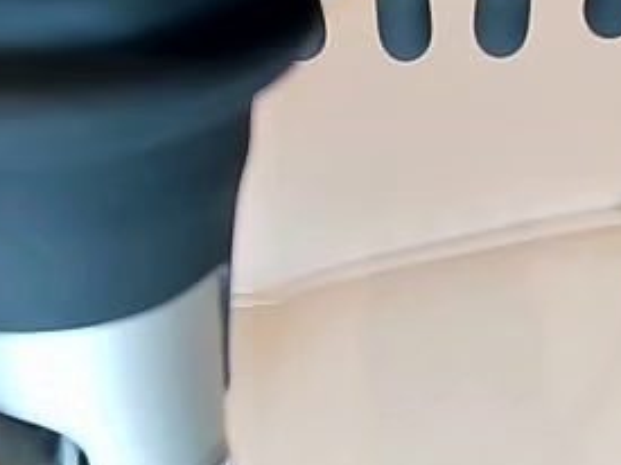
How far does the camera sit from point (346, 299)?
38.4cm

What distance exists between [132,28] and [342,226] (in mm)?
342

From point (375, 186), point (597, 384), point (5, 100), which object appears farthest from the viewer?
point (375, 186)

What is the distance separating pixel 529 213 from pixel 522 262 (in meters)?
0.02

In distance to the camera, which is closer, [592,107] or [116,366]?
[116,366]

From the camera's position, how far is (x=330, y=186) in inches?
15.96

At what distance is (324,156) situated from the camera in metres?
0.41

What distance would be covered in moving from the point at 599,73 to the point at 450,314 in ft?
0.44

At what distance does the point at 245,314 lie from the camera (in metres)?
0.43

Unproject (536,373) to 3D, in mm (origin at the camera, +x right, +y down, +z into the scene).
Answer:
(99, 61, 307)

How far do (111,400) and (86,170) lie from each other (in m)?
0.03

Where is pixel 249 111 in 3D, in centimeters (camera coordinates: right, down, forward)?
(-0.6, -1.2, 6.9)

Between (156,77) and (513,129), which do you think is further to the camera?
(513,129)

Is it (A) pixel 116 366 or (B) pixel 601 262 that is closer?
(A) pixel 116 366

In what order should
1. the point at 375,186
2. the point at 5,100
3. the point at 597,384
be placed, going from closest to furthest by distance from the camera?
the point at 5,100 → the point at 597,384 → the point at 375,186

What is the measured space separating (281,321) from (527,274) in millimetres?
151

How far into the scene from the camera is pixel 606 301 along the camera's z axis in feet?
0.96

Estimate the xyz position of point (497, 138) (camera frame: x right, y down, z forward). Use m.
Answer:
(0.093, -0.046, 0.341)

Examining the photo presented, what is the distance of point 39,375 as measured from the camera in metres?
0.07

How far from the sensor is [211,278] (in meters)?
0.07

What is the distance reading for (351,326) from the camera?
0.38m

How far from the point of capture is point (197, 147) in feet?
0.20

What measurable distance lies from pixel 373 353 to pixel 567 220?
0.12 m
